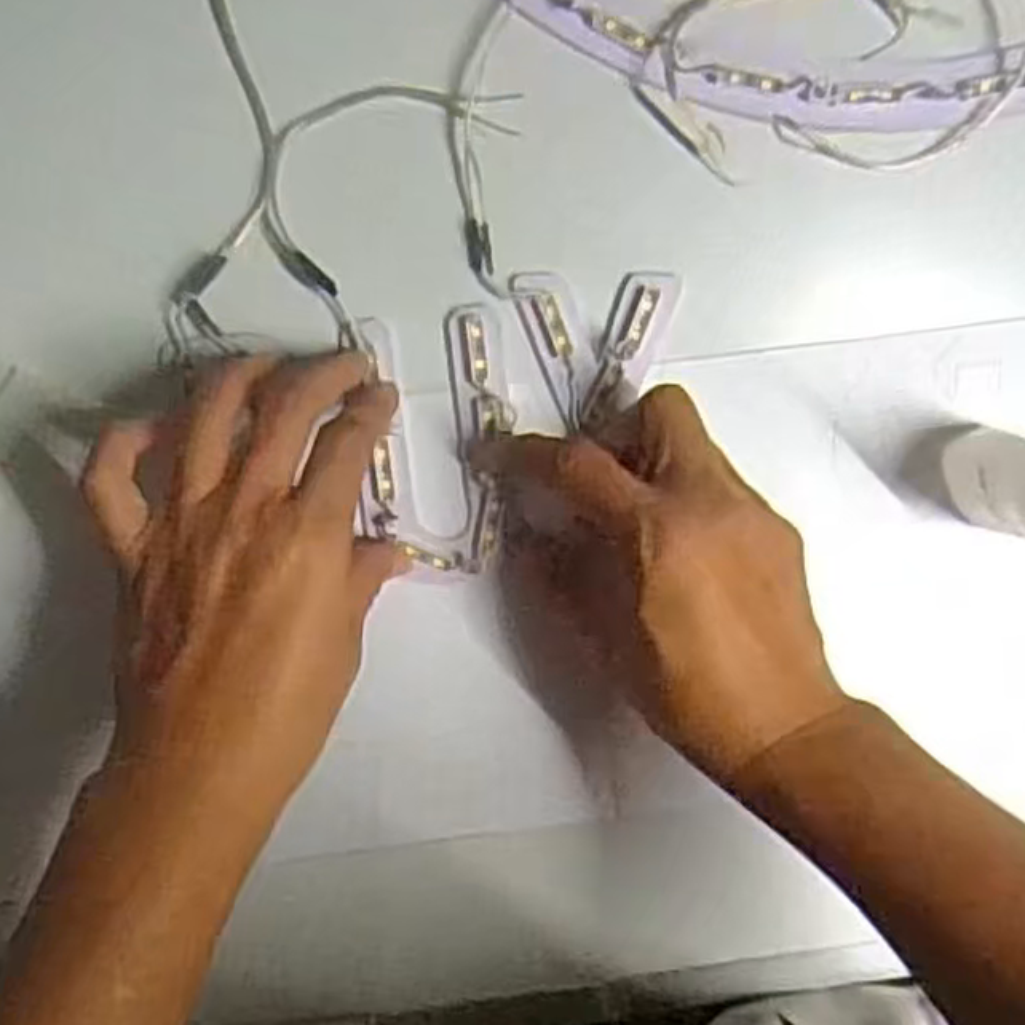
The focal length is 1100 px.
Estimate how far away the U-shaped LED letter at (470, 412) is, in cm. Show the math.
Edges: (459, 304), (466, 574)
Physical span ≈ 10.9 cm
Span in the image = √((466 − 459)² + (574 − 304)²) = 270 px
Distance = focal length × physical span ÷ span in the image = 1100 × 10.9 ÷ 270 = 44.4 cm
